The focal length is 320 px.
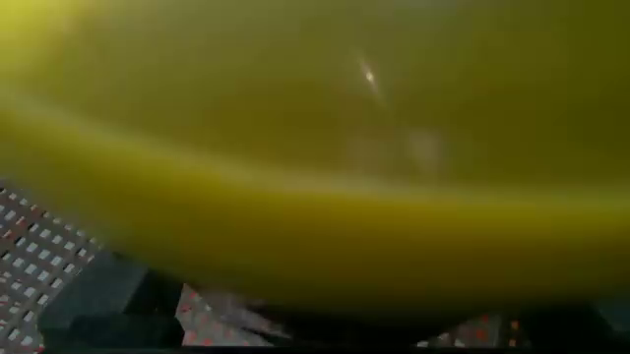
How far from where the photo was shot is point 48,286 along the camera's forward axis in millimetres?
214

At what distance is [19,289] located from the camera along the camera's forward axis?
0.703ft

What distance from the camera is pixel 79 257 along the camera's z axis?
22.2cm

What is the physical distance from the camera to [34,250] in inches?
8.86
